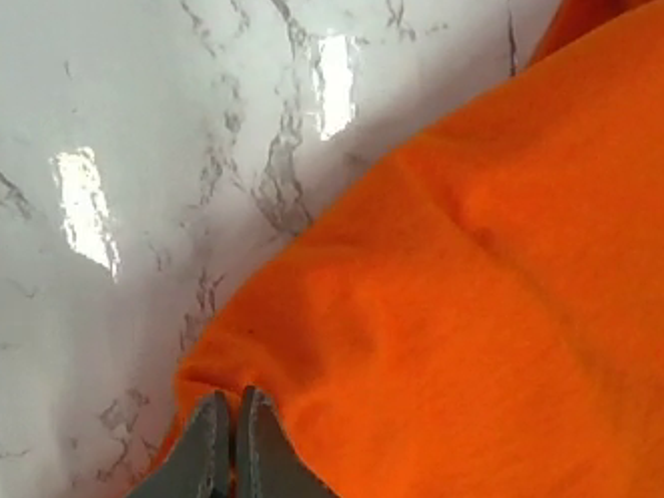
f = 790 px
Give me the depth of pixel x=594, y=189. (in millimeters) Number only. 213
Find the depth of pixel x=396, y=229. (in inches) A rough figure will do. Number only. 7
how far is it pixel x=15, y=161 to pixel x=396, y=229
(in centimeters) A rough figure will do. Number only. 9
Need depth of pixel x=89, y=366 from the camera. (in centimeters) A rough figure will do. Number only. 17
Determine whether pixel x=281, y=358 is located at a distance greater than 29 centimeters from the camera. No
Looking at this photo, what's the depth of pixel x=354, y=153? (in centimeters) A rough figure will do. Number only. 19
